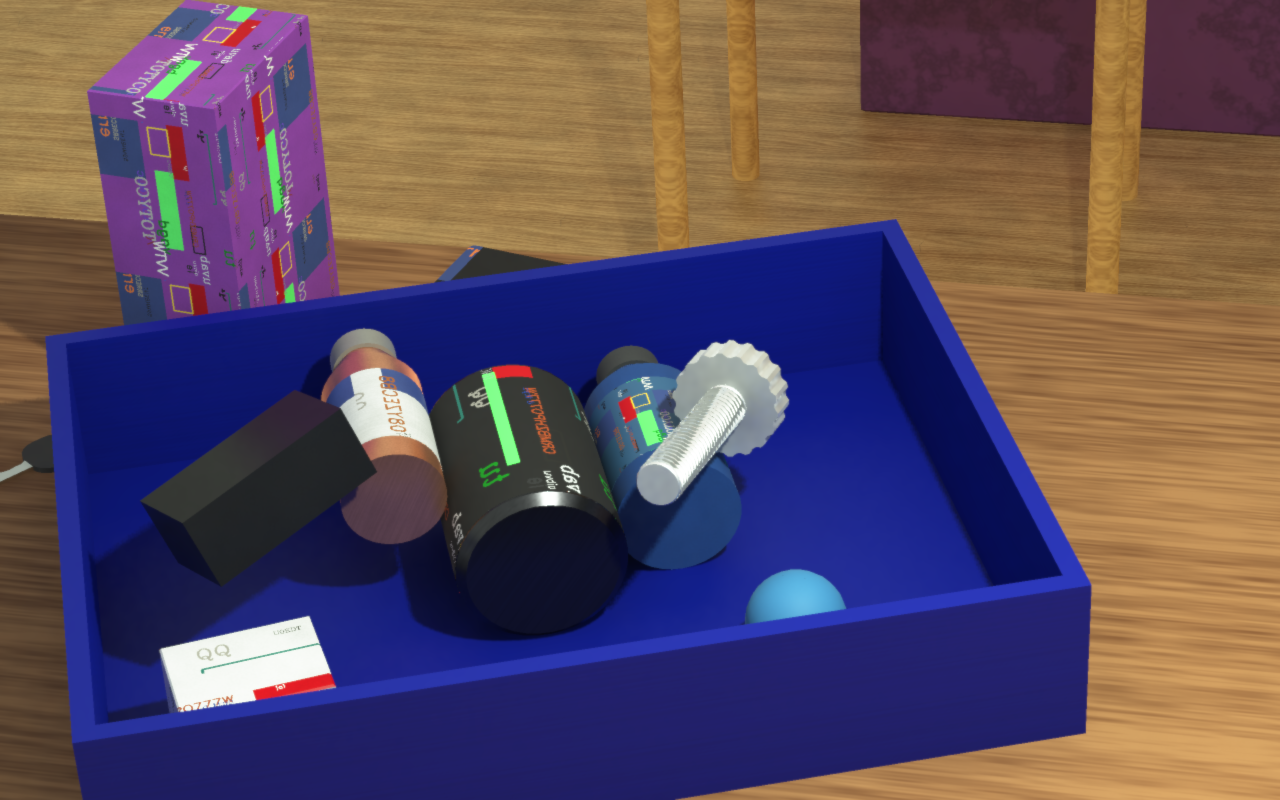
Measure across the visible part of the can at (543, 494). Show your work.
Physical size ≈ 7.2 cm
Endpoints: (441, 520), (606, 479)
Size in pixels = √((606 - 441)² + (520 - 479)²) = 170 px
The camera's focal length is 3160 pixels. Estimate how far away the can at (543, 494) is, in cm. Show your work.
Distance from the camera = focal length · physical size / size in pixels = 3160 · 7.2 / 170 = 133.8 cm
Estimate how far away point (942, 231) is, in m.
3.092
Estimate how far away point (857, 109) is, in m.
3.312
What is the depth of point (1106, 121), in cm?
265.7
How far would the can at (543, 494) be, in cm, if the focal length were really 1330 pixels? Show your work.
Distance from the camera = focal length · physical size / size in pixels = 1330 · 7.2 / 170 = 56.3 cm
